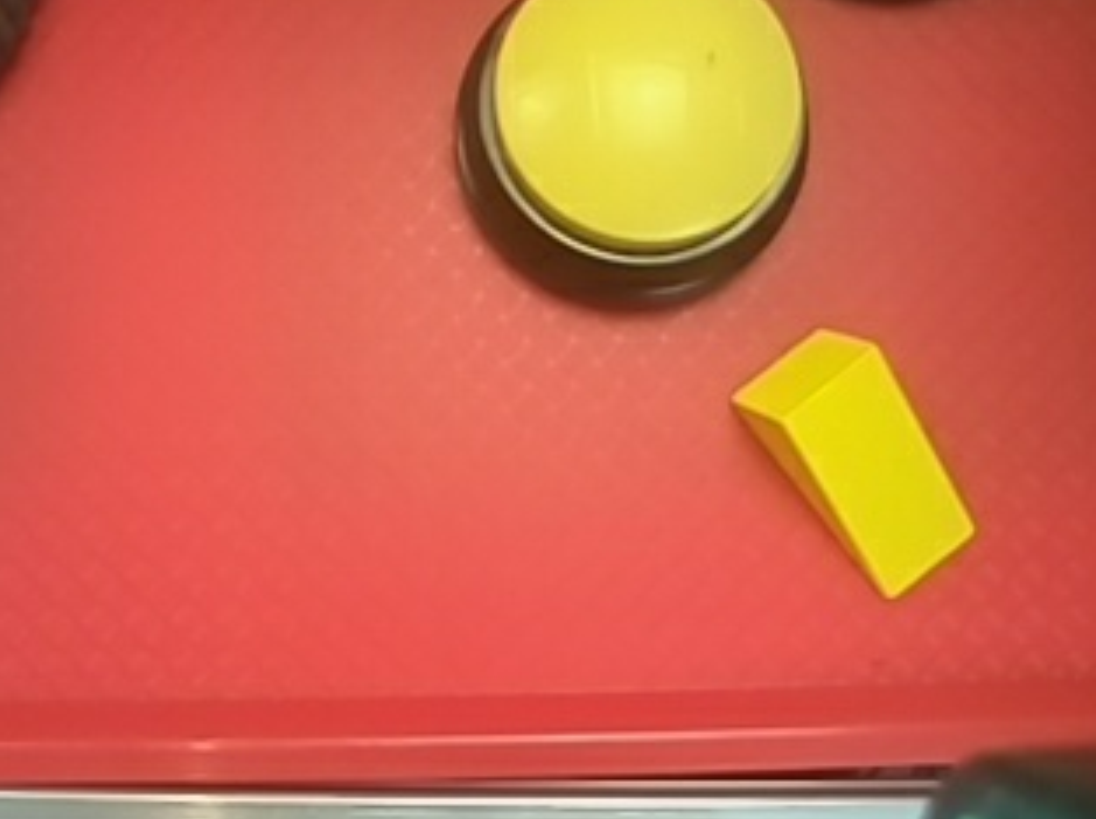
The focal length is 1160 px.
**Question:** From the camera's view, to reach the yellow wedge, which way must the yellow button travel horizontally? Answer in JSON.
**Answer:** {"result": "right"}

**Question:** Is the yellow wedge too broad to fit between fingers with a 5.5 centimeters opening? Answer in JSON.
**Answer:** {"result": false}

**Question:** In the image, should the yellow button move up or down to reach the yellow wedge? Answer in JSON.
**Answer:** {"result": "down"}

